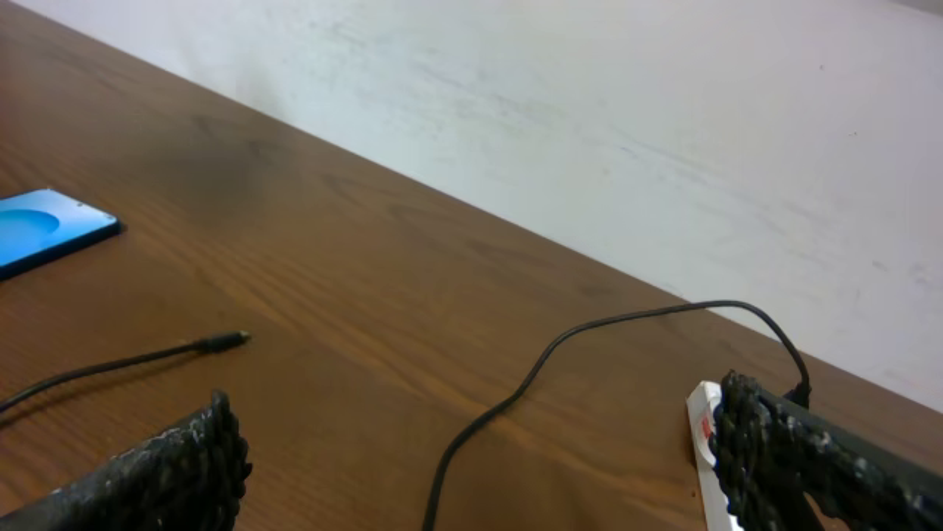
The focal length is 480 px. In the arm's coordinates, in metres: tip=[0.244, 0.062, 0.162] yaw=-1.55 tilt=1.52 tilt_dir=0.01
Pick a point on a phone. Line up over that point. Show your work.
Phone: pixel (50, 226)
Going straight down, the gripper lands: below the image
Offset right in the image: about -0.270 m
Offset up in the image: about 0.244 m
Image right, in the arm's axes = (cos(yaw), sin(yaw)) = (cos(-1.55), sin(-1.55)) = (0.021, -1.000)
Image up, in the arm's axes = (-sin(yaw), cos(yaw)) = (1.000, 0.021)
Move = offset right * image right + offset up * image up = -0.270 * (0.021, -1.000) + 0.244 * (1.000, 0.021) = (0.238, 0.275) m
Goal = tip + move = (0.244, 0.062) + (0.238, 0.275) = (0.482, 0.337) m
Distance to move = sqrt(0.238^2 + 0.275^2) = 0.364 m
Lined up already (within 0.02 m)? 0.364 >= 0.02, so no
